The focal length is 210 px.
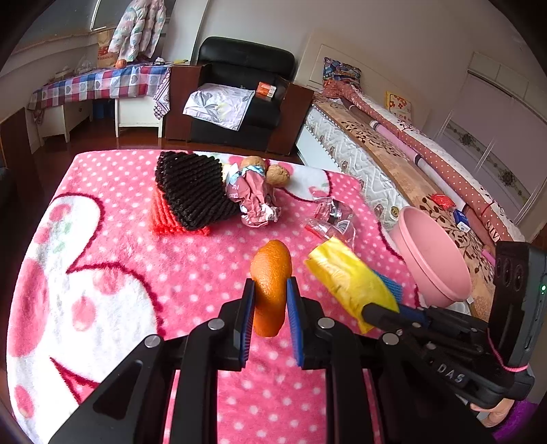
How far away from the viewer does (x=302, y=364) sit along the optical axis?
6.4 centimetres

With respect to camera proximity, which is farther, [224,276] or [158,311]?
[224,276]

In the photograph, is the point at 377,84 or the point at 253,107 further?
the point at 377,84

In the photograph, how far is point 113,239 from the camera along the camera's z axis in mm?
173

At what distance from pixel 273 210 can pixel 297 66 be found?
1877 mm

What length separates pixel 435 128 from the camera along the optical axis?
6.630 ft

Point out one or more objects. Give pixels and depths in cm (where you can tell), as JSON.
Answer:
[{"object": "crumpled pink wrapper", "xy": [255, 195], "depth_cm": 23.0}, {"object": "clear plastic wrapper", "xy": [333, 219]}, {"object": "bed", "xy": [393, 147], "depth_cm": 84.3}, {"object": "orange peel", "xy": [272, 270], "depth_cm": 12.2}, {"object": "black armchair", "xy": [263, 114], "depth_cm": 118.6}, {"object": "pink dotted blanket", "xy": [120, 246], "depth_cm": 17.2}]

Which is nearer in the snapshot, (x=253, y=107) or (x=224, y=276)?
(x=224, y=276)

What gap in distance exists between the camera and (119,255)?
16.5 centimetres

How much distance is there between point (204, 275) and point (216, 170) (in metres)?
0.124

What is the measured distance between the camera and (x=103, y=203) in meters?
0.194

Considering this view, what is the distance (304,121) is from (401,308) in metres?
1.438

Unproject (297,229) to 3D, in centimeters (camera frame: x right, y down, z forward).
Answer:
(3.2, -0.3, 26.8)

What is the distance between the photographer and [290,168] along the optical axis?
0.344 metres

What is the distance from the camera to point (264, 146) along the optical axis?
138.7cm

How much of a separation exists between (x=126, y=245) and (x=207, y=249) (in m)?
0.087

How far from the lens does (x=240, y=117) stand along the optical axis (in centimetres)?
114.5

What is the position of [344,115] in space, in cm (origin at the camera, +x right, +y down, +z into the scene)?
(41.6, -66.5, 102.5)
